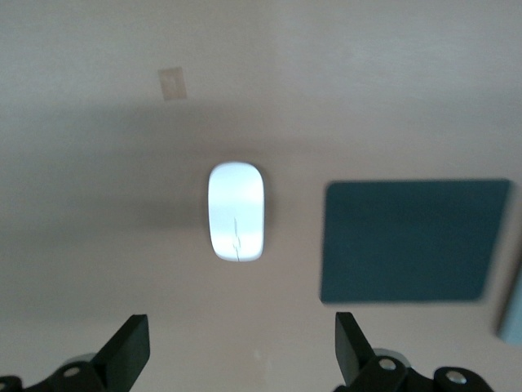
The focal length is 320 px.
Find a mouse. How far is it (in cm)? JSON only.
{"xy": [237, 211], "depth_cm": 34.2}
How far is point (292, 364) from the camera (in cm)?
43.0
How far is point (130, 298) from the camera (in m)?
0.394
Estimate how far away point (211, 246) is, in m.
0.370
